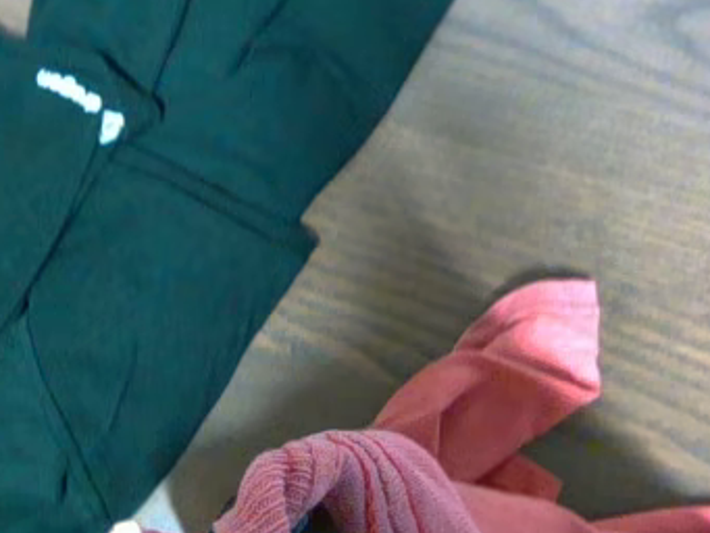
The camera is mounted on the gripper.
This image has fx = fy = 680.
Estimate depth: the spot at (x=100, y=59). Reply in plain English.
Somewhere near 38.0 centimetres.
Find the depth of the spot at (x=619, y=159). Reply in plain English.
About 39.2 centimetres from the camera.
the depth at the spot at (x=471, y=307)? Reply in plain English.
That's 36.3 centimetres.
